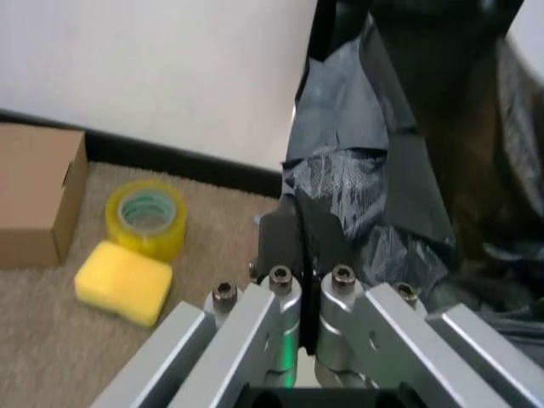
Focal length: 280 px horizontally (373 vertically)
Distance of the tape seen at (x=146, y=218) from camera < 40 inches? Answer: Yes.
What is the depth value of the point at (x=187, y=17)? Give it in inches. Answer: Somewhere near 17.5 inches.
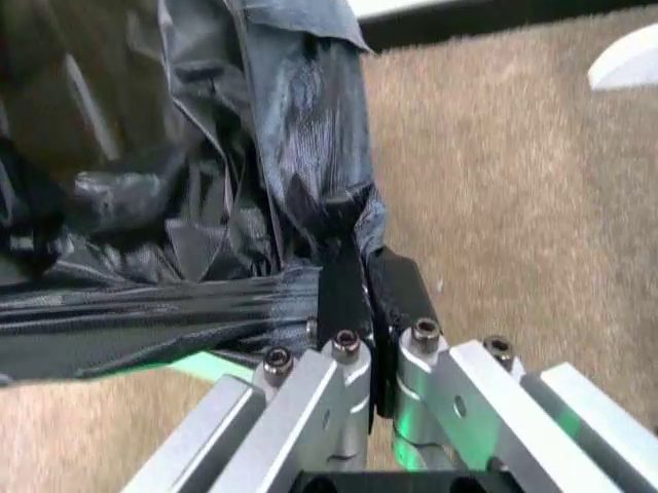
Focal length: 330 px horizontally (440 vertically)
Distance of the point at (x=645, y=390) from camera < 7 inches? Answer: No.
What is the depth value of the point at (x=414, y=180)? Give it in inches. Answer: Somewhere near 17.4 inches.
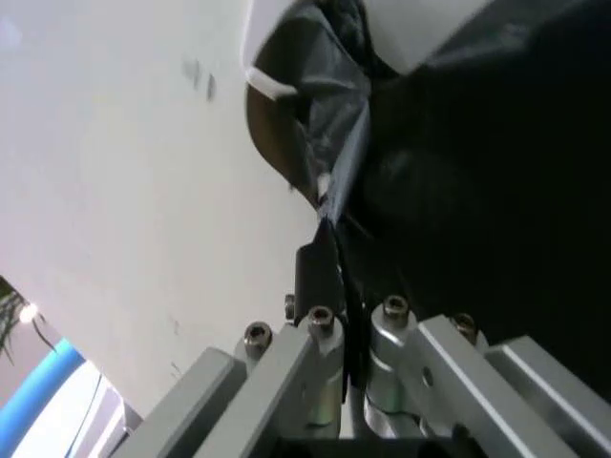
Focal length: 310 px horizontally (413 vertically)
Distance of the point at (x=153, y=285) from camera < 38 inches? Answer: Yes.
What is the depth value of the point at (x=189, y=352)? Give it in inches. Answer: Somewhere near 18.0 inches.
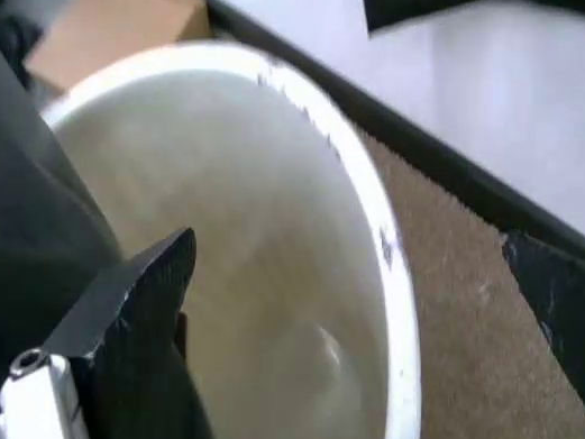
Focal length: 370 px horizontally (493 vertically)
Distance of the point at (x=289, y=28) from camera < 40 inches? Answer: Yes.
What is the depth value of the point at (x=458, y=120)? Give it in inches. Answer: Somewhere near 13.7 inches.
